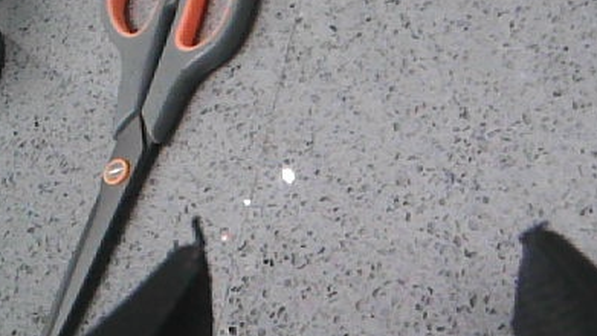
Operator: How far must the fingertips go to be at the scissors? In cm, please. No need to be exact. Number only.
Robot: 21
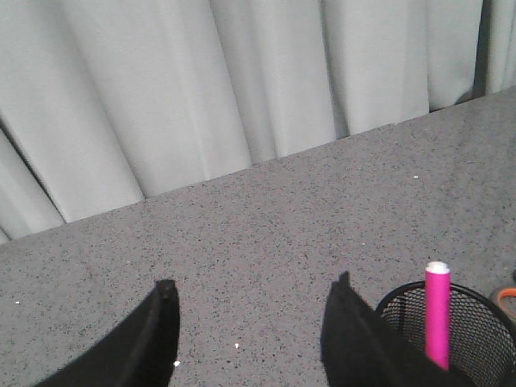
Operator: How far must the fingertips go to be at the scissors? In cm, please. No need to be exact. Number only.
Robot: 36
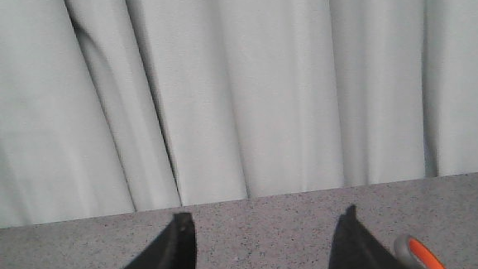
Operator: How far must the fingertips go to be at the scissors? In cm, please. No need to be exact. Number only.
Robot: 22
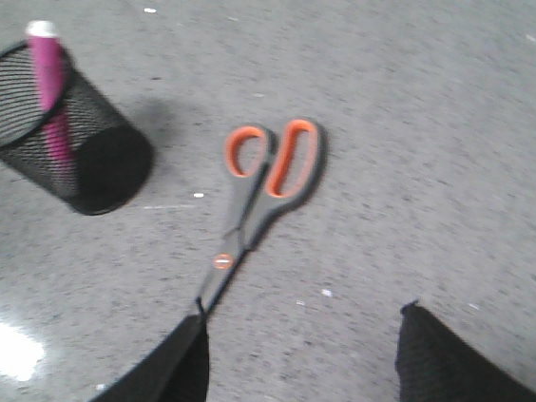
Operator: How far must the fingertips go to be at the scissors? In cm, please. No need to be exact. Number only.
Robot: 20
